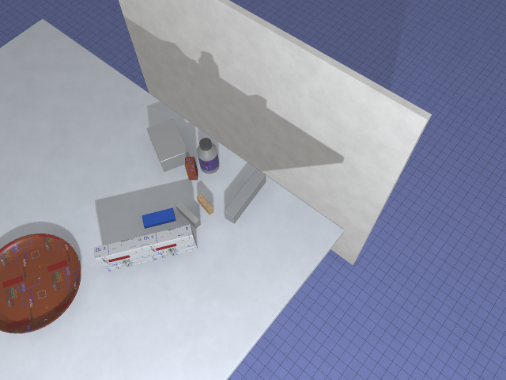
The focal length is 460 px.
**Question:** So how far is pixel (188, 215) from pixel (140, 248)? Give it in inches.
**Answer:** roughly 5.9 in

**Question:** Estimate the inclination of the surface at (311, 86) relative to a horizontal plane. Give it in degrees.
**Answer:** roughly 90 degrees

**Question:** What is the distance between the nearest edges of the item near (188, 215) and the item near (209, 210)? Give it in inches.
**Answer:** roughly 1.3 in

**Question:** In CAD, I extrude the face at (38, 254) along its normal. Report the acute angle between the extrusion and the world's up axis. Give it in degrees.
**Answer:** roughly 0 degrees

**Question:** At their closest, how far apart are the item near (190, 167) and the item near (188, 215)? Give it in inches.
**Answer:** roughly 3.1 in

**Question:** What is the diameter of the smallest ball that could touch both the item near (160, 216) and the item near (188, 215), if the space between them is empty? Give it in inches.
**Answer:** roughly 0.4 in

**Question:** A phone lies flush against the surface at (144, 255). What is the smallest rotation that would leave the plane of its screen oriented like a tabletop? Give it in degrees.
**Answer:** roughly 90 degrees

